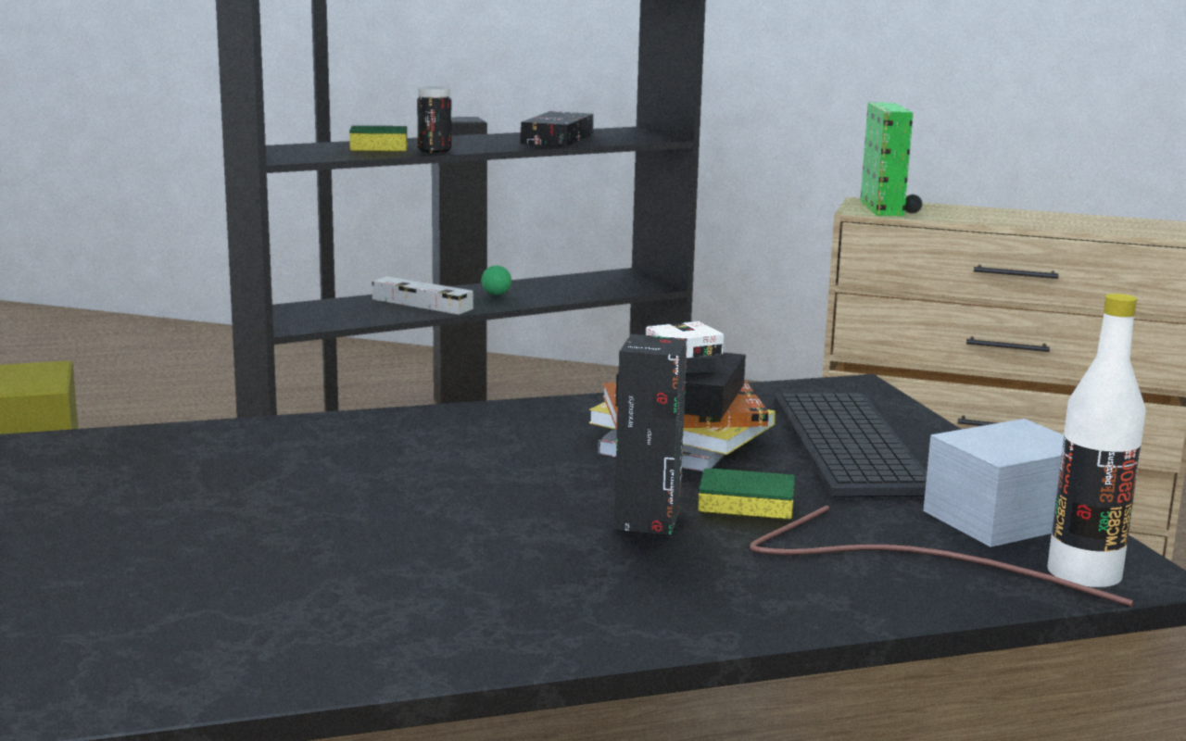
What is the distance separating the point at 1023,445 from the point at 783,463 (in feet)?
1.040

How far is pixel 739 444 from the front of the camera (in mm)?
1855

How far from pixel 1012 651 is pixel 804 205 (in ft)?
5.830

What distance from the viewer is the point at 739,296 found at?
4.383m

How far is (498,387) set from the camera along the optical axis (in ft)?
14.161

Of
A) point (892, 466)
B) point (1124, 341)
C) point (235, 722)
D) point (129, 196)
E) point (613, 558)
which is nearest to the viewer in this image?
point (235, 722)

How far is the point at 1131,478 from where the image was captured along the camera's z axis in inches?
58.87

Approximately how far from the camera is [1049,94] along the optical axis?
3.980 metres

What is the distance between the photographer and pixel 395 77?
4.499 metres

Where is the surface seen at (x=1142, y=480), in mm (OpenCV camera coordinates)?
(1111, 222, 2957)

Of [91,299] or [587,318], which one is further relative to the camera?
[91,299]

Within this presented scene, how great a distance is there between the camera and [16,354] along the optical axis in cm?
452.4

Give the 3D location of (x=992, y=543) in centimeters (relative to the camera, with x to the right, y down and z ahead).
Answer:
(44.0, 19.0, 161.2)

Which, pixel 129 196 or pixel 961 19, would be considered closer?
pixel 961 19

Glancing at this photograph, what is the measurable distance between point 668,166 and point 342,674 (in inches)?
71.59

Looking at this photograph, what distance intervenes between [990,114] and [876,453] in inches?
96.56

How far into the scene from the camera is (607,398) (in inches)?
76.48
